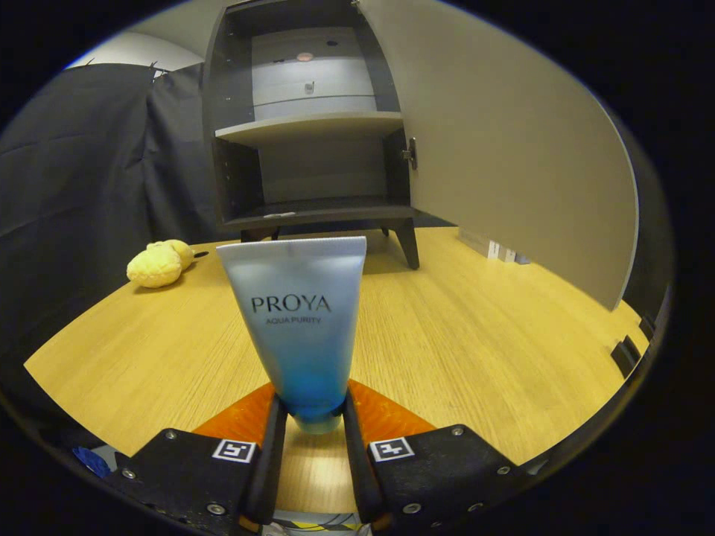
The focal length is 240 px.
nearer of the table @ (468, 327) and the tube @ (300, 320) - the tube
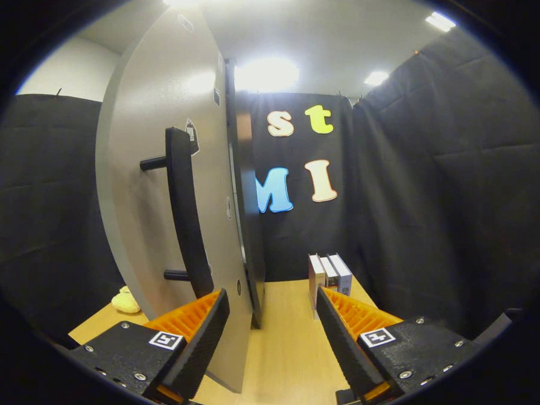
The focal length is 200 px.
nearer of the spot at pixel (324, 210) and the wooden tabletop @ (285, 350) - the wooden tabletop @ (285, 350)
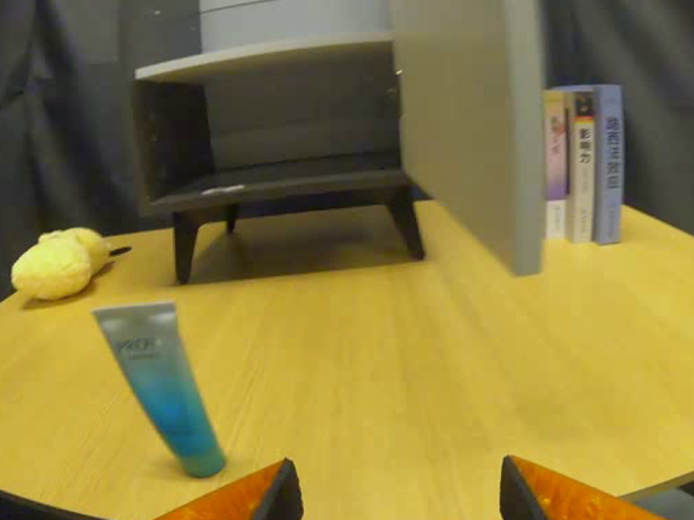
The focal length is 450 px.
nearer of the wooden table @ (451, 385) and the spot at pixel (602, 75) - the wooden table @ (451, 385)
